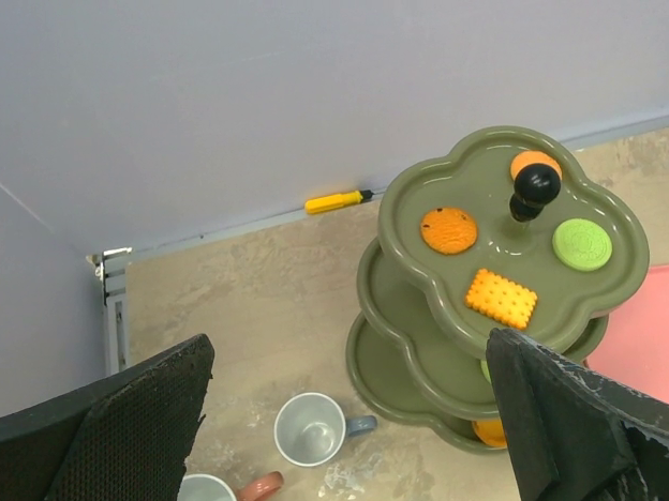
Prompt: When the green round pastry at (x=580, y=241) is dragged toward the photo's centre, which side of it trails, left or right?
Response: Right

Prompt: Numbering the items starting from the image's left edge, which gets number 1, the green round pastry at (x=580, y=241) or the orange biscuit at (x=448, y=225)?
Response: The orange biscuit

